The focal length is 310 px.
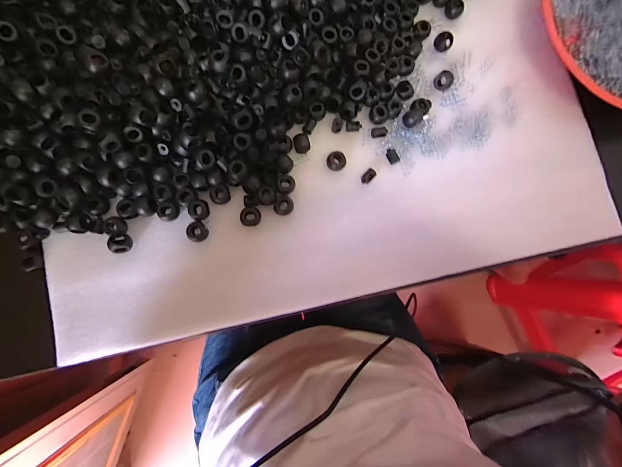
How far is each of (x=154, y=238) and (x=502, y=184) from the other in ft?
1.036

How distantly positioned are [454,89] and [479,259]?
0.163m

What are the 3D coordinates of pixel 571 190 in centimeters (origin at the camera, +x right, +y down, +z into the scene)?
(24.9, -4.1, 29.6)

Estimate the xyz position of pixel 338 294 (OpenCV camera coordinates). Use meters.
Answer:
(0.024, 0.053, 0.270)

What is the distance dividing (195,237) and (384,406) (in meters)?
0.253

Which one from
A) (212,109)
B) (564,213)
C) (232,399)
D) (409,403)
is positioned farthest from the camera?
(232,399)

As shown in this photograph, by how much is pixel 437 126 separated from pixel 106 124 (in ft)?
0.919

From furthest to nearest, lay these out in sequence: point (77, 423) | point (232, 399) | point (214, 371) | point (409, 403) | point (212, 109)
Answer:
point (77, 423) > point (214, 371) > point (232, 399) > point (409, 403) > point (212, 109)

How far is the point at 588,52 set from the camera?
310mm

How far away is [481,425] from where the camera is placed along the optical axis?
0.526 metres

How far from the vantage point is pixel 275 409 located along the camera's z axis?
342 millimetres

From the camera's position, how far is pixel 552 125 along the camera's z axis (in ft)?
0.985

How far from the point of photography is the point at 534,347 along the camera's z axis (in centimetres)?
95.0

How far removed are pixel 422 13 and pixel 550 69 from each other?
0.444 ft

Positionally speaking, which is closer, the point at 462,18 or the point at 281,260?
the point at 281,260

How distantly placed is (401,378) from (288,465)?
15.5 centimetres

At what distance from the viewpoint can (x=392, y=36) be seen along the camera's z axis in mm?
293

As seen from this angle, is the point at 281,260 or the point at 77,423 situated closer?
the point at 281,260

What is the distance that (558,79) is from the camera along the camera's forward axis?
29.9cm

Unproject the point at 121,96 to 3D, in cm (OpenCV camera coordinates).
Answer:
(-14.3, -10.4, 23.5)

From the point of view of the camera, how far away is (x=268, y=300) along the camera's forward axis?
10.46 inches

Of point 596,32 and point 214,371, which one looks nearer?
point 596,32

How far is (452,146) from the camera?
0.292 meters
